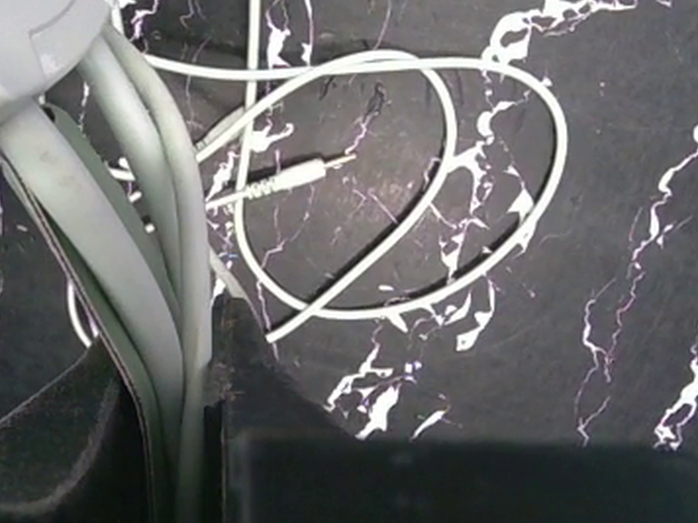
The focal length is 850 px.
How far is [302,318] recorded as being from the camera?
0.380 meters

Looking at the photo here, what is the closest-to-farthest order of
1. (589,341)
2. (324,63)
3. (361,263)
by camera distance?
1. (324,63)
2. (361,263)
3. (589,341)

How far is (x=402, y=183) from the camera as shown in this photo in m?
0.364

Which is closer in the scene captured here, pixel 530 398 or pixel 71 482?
pixel 71 482

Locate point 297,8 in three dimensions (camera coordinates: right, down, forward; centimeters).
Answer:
(-2.1, -10.0, 33.3)

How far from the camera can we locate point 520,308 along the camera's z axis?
39.0cm

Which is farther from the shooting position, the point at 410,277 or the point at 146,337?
the point at 410,277

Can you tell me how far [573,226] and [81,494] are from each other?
330mm

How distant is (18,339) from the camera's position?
0.381 metres

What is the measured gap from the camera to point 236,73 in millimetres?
339

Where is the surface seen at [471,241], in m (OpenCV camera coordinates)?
(0.051, -0.009, 0.376)

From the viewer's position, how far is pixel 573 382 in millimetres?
407

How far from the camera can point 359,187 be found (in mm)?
363

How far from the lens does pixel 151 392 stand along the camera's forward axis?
0.104 metres

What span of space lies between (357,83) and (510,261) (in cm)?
10.3

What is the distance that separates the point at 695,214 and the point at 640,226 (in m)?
0.023

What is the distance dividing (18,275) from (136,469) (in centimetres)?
29.3

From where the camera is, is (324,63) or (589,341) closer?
(324,63)

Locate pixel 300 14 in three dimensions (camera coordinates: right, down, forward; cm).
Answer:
(-2.0, -9.8, 33.4)

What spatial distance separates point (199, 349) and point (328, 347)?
28.4cm

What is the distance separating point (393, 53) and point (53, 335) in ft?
0.649

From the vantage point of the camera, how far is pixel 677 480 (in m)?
0.036

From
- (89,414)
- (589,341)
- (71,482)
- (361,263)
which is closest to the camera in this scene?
(71,482)
